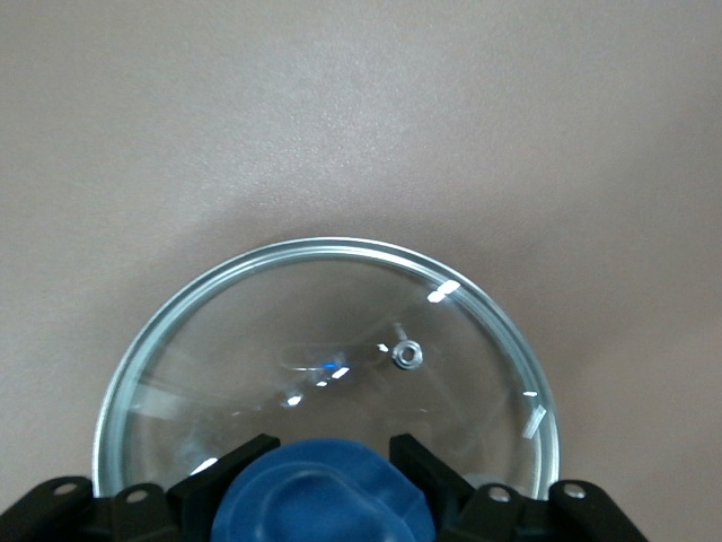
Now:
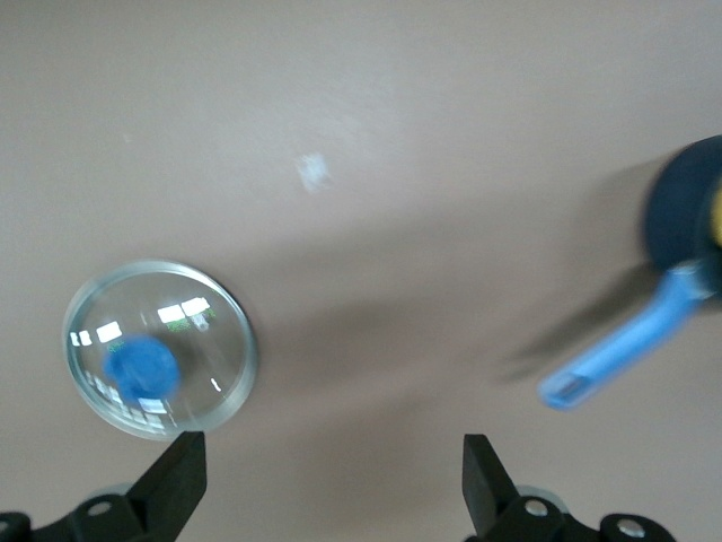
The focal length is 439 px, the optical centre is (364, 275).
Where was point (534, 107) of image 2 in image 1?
out of view
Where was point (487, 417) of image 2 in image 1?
out of view
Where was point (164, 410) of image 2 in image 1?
out of view
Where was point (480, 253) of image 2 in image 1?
out of view
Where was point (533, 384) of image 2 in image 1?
out of view
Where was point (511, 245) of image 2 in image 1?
out of view
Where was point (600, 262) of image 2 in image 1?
out of view
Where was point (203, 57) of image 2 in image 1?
out of view
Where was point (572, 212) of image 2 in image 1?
out of view
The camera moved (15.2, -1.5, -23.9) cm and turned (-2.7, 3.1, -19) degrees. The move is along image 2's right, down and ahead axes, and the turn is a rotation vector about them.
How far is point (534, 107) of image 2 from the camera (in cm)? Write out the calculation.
In image 1: out of view, so can't triangulate
Depth ≈ 40.1 cm
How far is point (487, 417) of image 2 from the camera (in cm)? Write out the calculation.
In image 1: out of view, so can't triangulate
Depth ≈ 46.5 cm
